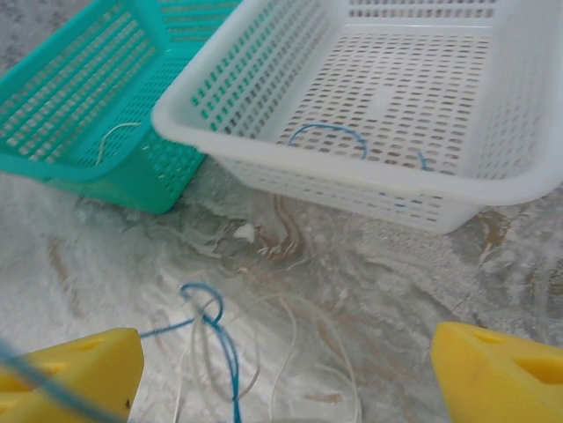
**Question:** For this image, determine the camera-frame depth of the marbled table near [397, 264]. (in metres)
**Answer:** 0.26

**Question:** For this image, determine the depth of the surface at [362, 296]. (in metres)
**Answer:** 0.25

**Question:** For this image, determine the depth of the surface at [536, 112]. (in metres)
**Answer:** 0.20

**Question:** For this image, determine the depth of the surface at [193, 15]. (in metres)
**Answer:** 0.48

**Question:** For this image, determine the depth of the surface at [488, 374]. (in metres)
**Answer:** 0.07

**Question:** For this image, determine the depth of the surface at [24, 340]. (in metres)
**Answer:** 0.30

